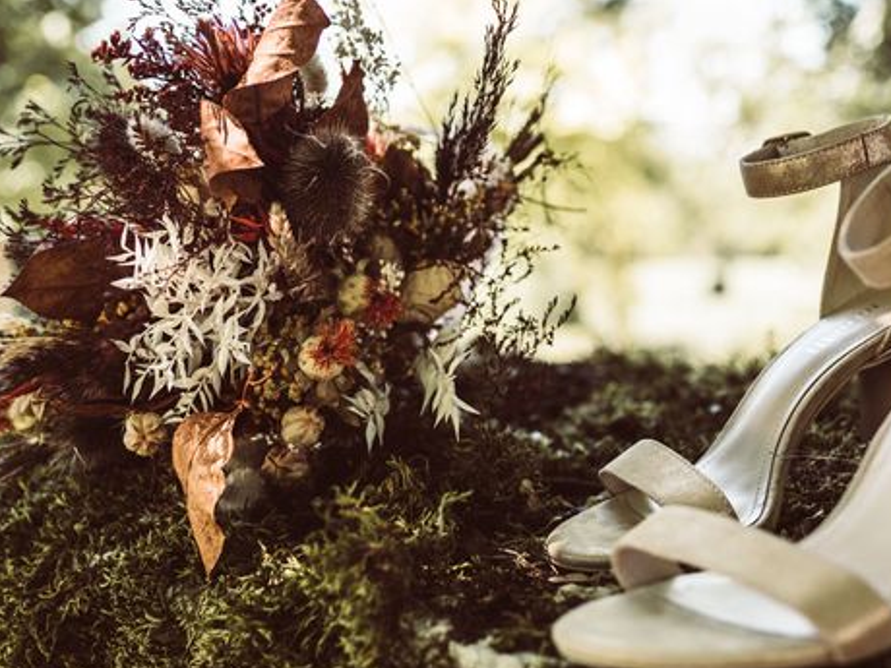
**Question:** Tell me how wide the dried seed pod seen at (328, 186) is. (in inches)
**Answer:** 1.9 in

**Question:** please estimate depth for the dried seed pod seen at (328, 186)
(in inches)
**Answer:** 20.6 in

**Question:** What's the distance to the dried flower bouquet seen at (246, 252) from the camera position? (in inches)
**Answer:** 21.1 in

